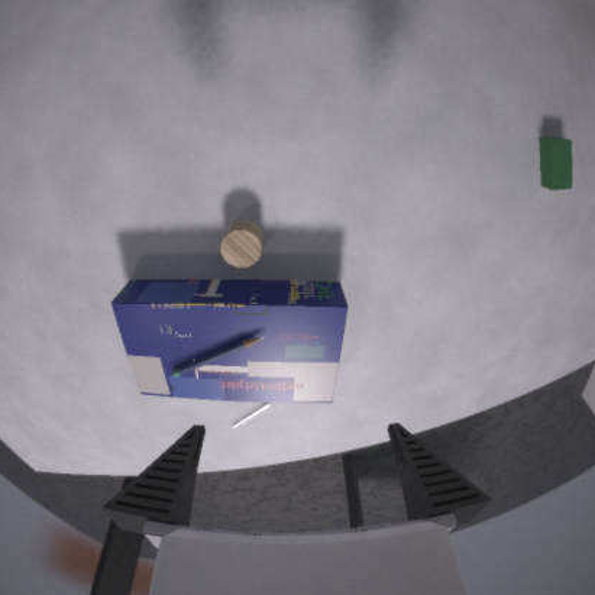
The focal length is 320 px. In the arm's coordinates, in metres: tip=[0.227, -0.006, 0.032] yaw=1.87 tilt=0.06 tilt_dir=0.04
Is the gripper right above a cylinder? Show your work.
Cylinder: at (242, 243)
Going straight down, the gripper lands at: (293, 319)
Error right in the picture ≈ -0.036 m
Error up in the picture ≈ 0.049 m
Picture right, in the arm's axes = (cos(yaw), sin(yaw)) = (cos(1.87), sin(1.87)) = (-0.295, 0.956)
Picture up, in the arm's axes = (-sin(yaw), cos(yaw)) = (-0.956, -0.295)
Move = error right × picture right + error up × picture up = -0.036 × (-0.295, 0.956) + 0.049 × (-0.956, -0.295) = (-0.036, -0.049) m
Goal = tip + move = (0.227, -0.006) + (-0.036, -0.049) = (0.191, -0.055) m
Length of the move = √((-0.036)² + (-0.049)²) = 0.061 m
Lined up (within 0.02 m)? 0.061 ≥ 0.02, so no
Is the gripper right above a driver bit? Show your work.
Driver bit: at (251, 414)
Going straight down, the gripper lands at: (293, 319)
Error right in the picture ≈ -0.041 m
Error up in the picture ≈ -0.152 m
Picture right, in the arm's axes = (cos(yaw), sin(yaw)) = (cos(1.87), sin(1.87)) = (-0.295, 0.956)
Picture up, in the arm's axes = (-sin(yaw), cos(yaw)) = (-0.956, -0.295)
Move = error right × picture right + error up × picture up = -0.041 × (-0.295, 0.956) + (-0.152) × (-0.956, -0.295) = (0.157, 0.006) m
Goal = tip + move = (0.227, -0.006) + (0.157, 0.006) = (0.384, 0.000) m
Length of the move = √(0.157² + 0.006²) = 0.157 m
Lined up (within 0.02 m)? 0.157 ≥ 0.02, so no
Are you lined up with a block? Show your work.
Block: at (555, 162)
Going straight down, the gripper lands at: (293, 319)
Error right in the picture ≈ 0.215 m
Error up in the picture ≈ 0.137 m
Picture right, in the arm's axes = (cos(yaw), sin(yaw)) = (cos(1.87), sin(1.87)) = (-0.295, 0.956)
Picture up, in the arm's axes = (-sin(yaw), cos(yaw)) = (-0.956, -0.295)
Move = error right × picture right + error up × picture up = 0.215 × (-0.295, 0.956) + 0.137 × (-0.956, -0.295) = (-0.194, 0.165) m
Goal = tip + move = (0.227, -0.006) + (-0.194, 0.165) = (0.033, 0.159) m
Length of the move = √((-0.194)² + 0.165²) = 0.255 m
Lined up (within 0.02 m)? 0.255 ≥ 0.02, so no
